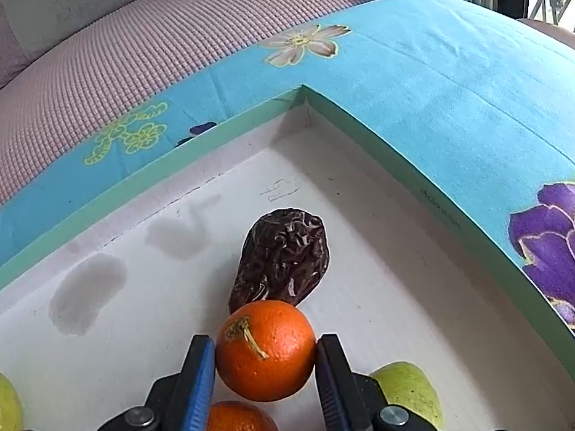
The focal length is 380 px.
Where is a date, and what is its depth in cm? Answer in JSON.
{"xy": [282, 257], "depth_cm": 14.6}
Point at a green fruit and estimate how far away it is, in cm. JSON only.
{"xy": [410, 391], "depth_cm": 10.9}
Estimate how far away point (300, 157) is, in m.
0.217
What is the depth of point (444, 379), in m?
0.130
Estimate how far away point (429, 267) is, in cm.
15.8
